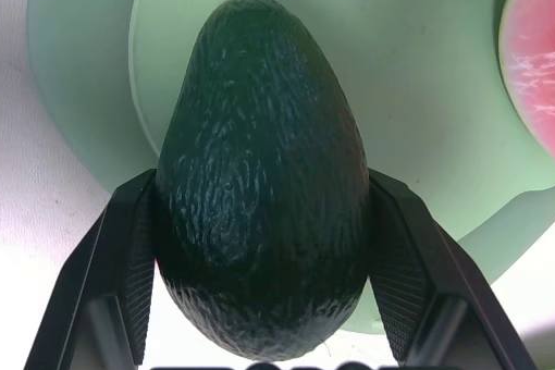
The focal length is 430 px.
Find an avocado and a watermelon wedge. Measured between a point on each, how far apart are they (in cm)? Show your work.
Avocado: at (262, 200), depth ≈ 8.9 cm
Watermelon wedge: at (538, 41), depth ≈ 13.0 cm
Offset across the image ≈ 9.9 cm
Depth offset = 13.0 - 8.9 = 4.1 cm
Straight-line distance = sqrt(offset across the image^2 + depth offset^2) = sqrt(9.9^2 + 4.1^2) = 10.7 cm
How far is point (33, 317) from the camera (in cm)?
15.4
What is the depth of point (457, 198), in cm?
16.7
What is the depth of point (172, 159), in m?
0.100
